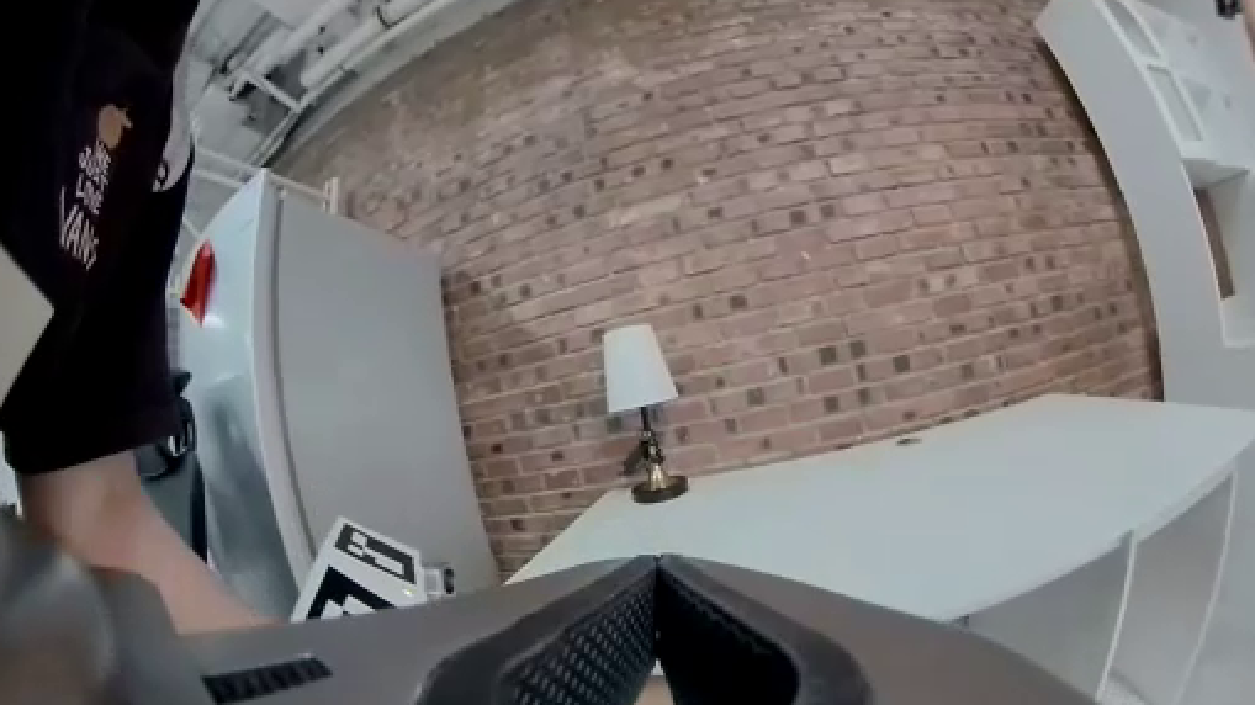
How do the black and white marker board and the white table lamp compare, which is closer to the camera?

That's the black and white marker board.

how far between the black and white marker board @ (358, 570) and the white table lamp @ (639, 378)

Somewhere around 0.657m.

